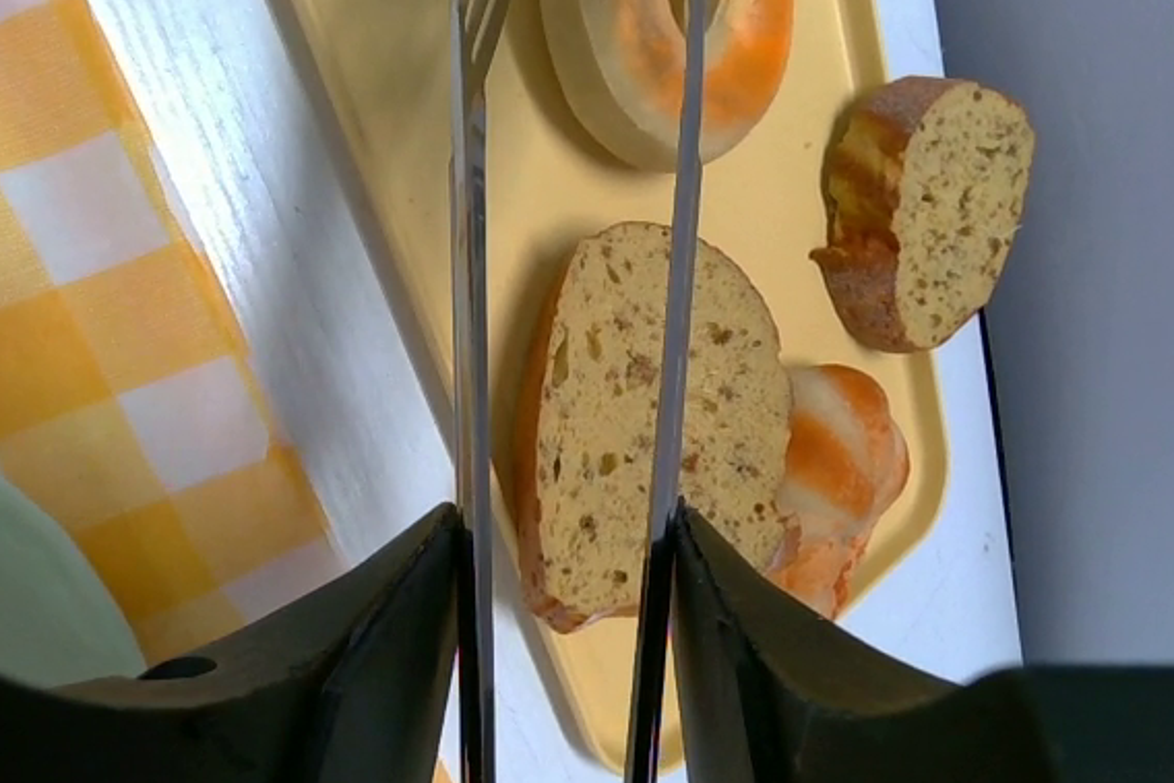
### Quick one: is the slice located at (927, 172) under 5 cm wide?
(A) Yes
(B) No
B

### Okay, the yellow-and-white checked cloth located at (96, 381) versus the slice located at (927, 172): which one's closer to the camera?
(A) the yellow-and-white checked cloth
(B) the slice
A

